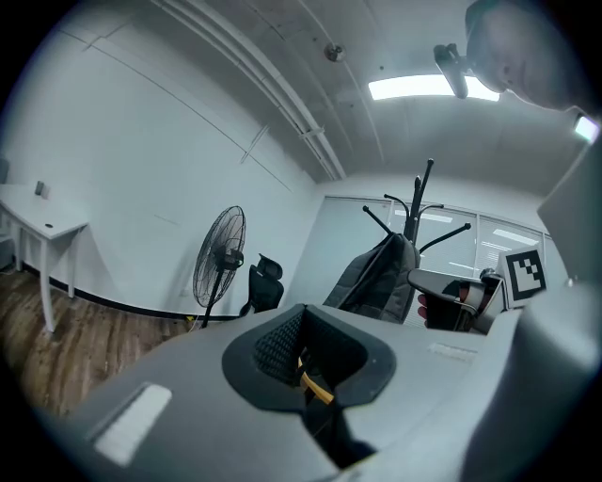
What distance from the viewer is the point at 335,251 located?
1.835 meters

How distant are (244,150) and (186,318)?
2.043m

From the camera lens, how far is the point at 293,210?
6.831ft

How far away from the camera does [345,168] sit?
2.188 m

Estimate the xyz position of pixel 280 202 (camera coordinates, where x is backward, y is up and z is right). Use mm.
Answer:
(-1909, 492, -290)

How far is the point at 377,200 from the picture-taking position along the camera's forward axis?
5.649 feet

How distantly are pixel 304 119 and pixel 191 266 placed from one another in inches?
79.76

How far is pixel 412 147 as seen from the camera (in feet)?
5.293

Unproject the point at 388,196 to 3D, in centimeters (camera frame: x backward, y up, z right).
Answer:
(-57.4, 19.3, 39.6)

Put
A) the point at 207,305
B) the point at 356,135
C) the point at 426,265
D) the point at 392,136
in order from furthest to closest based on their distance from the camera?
1. the point at 356,135
2. the point at 392,136
3. the point at 426,265
4. the point at 207,305

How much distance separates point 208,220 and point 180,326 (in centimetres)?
119.7

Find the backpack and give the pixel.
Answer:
(380, 278)

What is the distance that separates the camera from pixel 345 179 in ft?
6.909

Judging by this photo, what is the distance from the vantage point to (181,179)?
1.019 metres

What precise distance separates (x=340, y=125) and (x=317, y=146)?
519 mm

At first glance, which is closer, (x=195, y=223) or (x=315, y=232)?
(x=195, y=223)

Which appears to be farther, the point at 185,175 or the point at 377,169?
the point at 377,169

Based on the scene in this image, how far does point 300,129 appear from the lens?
1.465 meters
